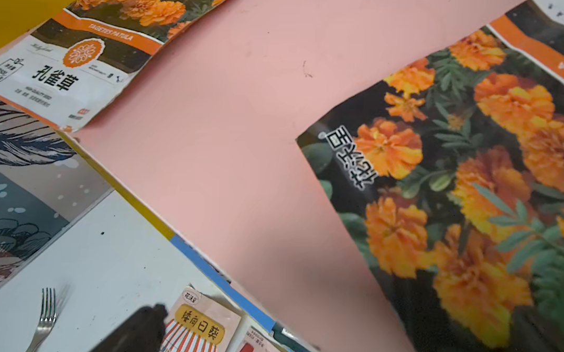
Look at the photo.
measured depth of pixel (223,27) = 211 millimetres
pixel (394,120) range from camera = 140 millimetres
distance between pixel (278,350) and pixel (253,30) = 419 millimetres
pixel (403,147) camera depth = 133 millimetres
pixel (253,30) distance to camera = 203 millimetres
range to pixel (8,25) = 246 millimetres
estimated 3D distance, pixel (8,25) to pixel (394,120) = 257 millimetres
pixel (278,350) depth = 505 millimetres
